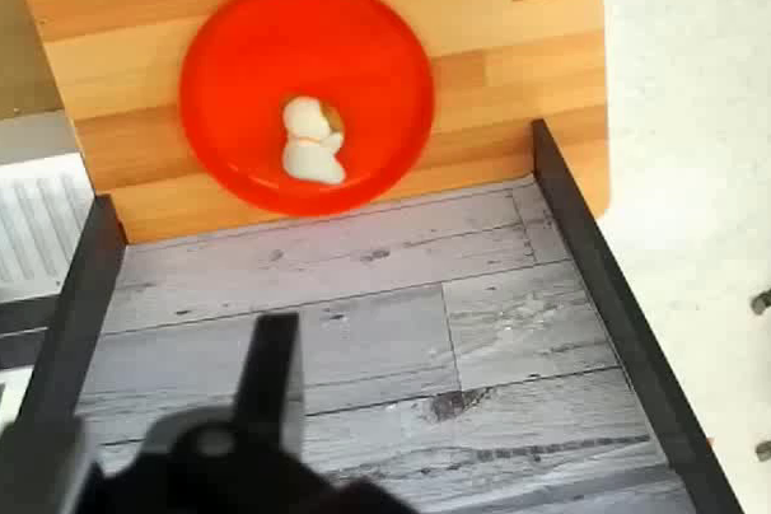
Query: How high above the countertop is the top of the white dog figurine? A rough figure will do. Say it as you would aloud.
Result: thirty-six millimetres
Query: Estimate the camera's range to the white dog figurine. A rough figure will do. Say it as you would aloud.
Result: six hundred fifty-three millimetres
